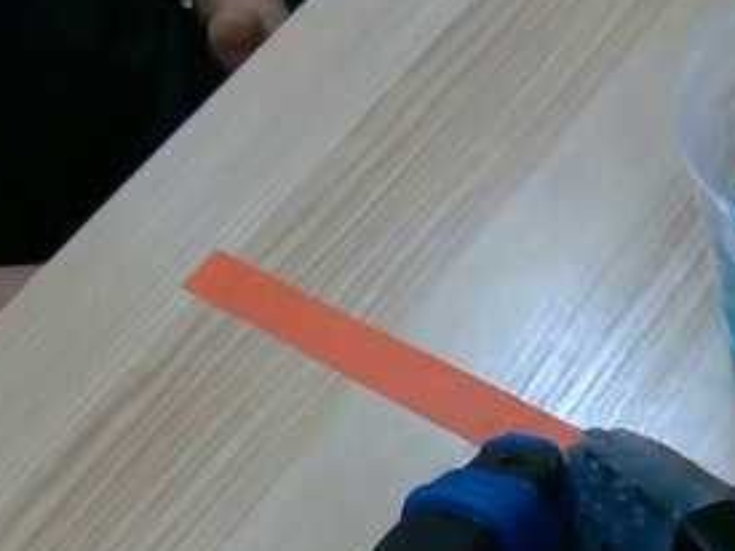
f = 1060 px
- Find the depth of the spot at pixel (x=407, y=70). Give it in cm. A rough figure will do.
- 43 cm.
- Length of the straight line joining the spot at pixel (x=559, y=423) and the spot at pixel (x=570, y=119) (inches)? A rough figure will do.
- 5 in.
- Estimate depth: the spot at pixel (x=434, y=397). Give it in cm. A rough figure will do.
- 33 cm.
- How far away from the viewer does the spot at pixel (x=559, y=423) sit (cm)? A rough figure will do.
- 31 cm.
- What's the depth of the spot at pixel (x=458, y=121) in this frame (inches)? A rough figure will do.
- 16 in.
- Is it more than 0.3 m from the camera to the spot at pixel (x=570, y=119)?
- Yes.
